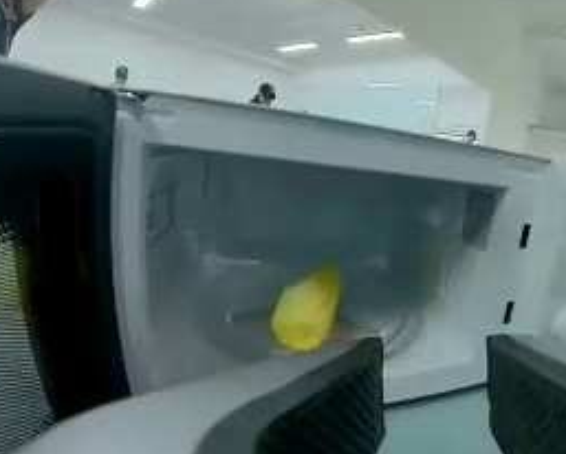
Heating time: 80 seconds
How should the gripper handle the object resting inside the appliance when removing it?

Grasp it gently around its middle and draw it straight out, keeping clear of the door and the side walls.

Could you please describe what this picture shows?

The picture shows an open white microwave with a yellow object resting inside it, viewed from between the dark jaws of a gripper in a bright room.

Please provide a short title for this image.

Yellow Object Inside an Open Microwave

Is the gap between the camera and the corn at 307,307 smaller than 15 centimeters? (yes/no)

No.

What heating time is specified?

The specified heating time is 80 seconds.

